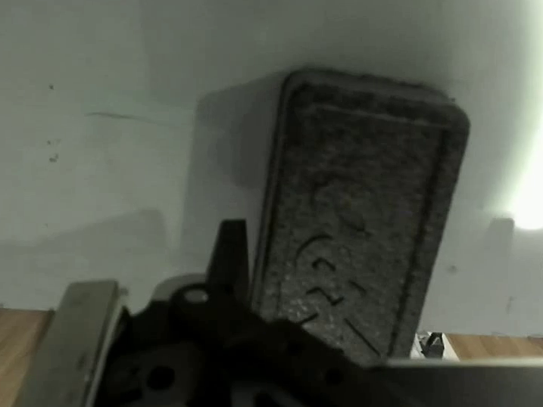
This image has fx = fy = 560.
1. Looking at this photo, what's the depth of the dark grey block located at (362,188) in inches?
6.3 inches
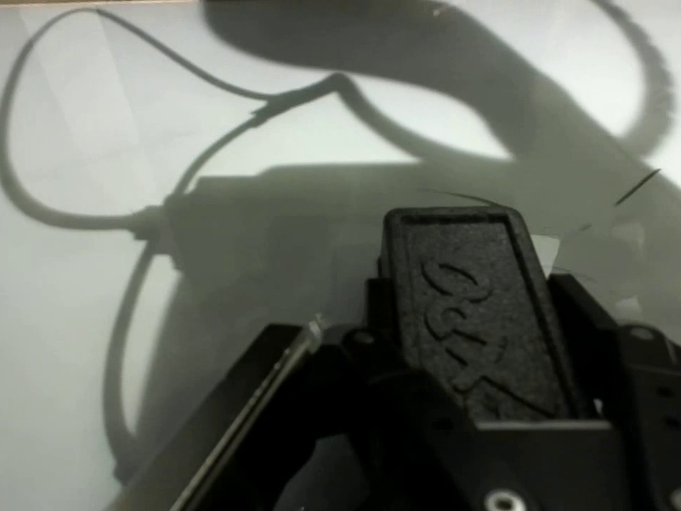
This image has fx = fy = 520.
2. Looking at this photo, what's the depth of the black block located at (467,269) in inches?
6.1 inches
